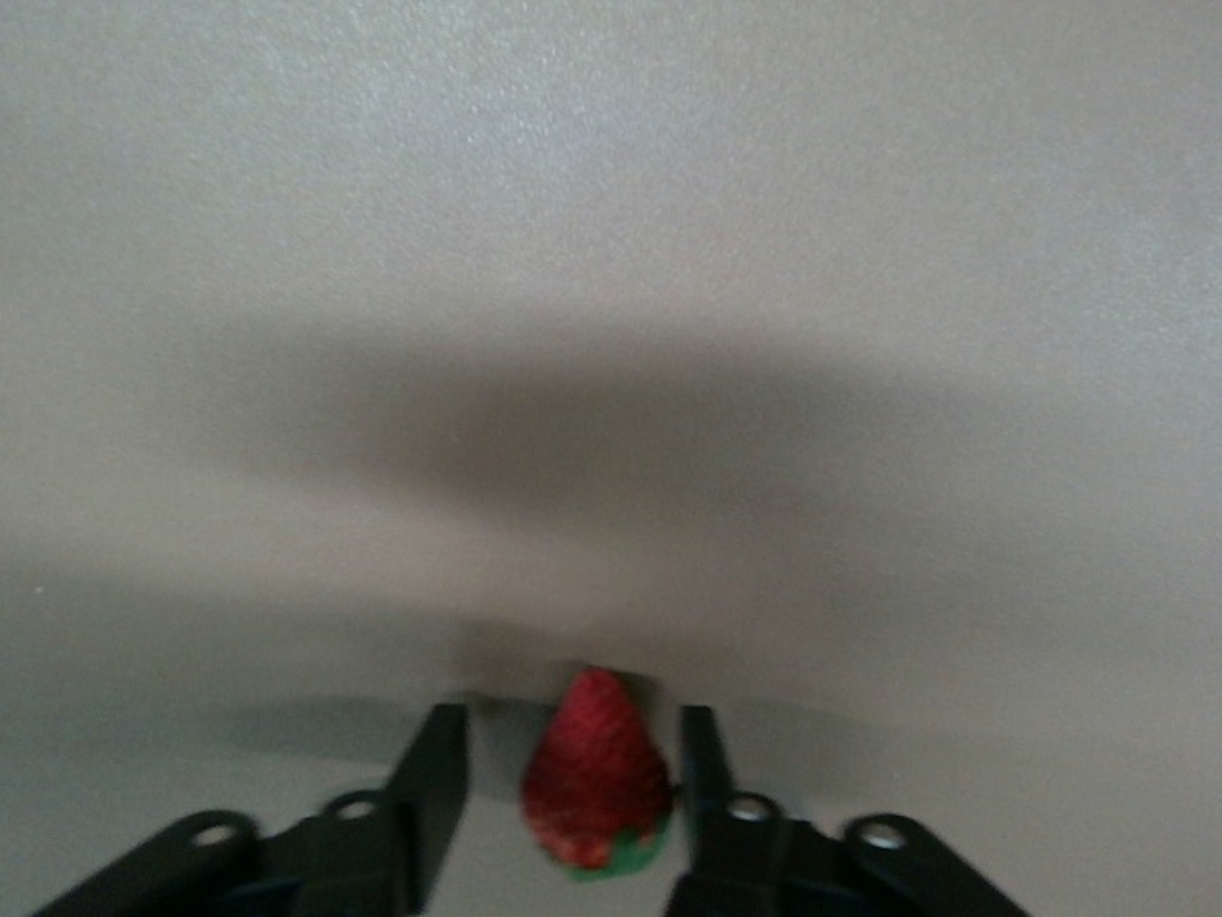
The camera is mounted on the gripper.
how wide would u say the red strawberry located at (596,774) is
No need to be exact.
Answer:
1 in
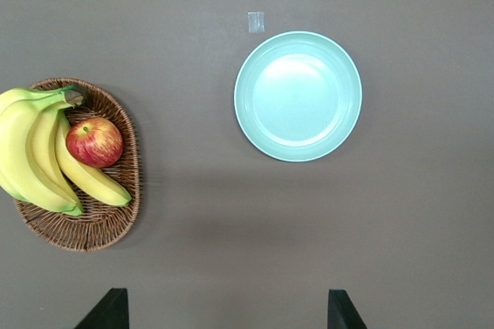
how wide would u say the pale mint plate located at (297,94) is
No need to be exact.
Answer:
8 in
